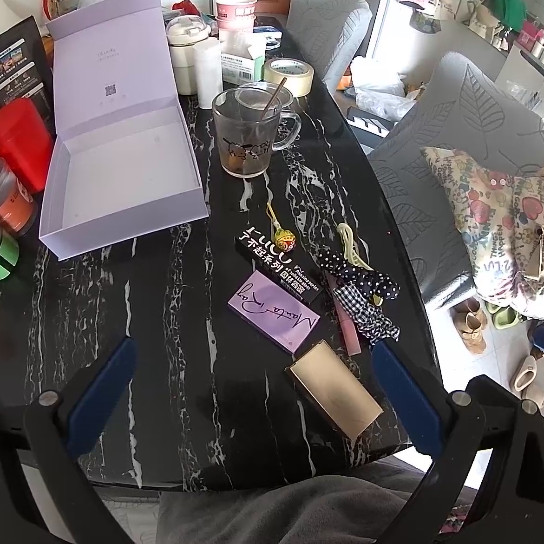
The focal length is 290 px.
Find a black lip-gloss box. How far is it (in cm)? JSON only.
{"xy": [256, 247], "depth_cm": 33.1}
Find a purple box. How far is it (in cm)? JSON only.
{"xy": [266, 305], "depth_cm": 30.2}
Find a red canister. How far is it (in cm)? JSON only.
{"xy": [32, 148], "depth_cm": 32.7}
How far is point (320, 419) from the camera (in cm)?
26.1
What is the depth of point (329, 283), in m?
0.33
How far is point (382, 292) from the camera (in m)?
0.29
